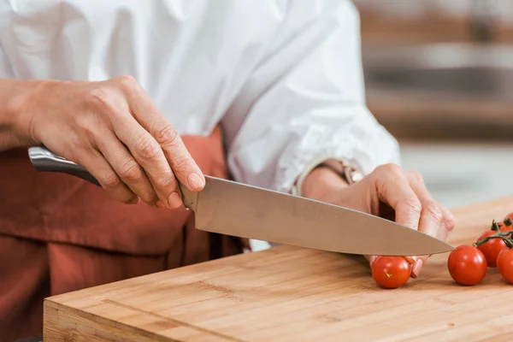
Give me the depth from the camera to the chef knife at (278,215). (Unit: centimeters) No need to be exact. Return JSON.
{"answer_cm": 89}

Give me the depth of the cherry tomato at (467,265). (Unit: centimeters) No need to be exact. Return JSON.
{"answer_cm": 86}

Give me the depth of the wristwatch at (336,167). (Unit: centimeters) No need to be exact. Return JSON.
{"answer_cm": 104}

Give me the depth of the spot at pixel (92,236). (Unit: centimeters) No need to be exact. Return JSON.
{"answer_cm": 96}

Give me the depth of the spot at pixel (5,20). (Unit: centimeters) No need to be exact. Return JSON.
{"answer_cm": 95}

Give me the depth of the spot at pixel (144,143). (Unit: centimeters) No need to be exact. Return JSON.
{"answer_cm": 84}

